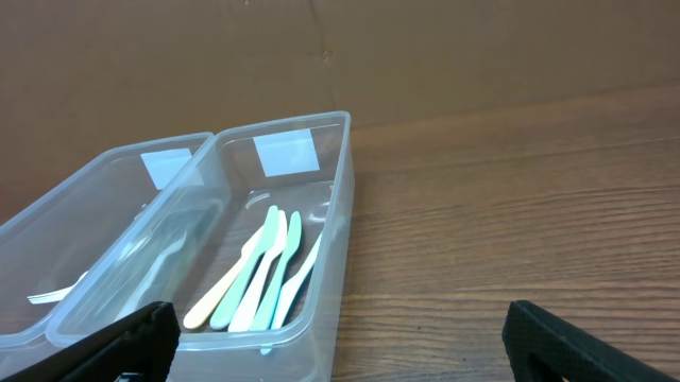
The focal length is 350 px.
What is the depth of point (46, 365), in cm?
6.0
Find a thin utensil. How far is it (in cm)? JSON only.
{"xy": [197, 316], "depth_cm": 33.3}
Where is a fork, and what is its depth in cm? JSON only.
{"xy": [48, 297], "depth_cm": 39.4}
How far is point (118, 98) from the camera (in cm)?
64.5
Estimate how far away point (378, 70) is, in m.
0.577
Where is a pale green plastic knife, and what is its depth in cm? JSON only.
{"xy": [225, 311], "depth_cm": 32.9}
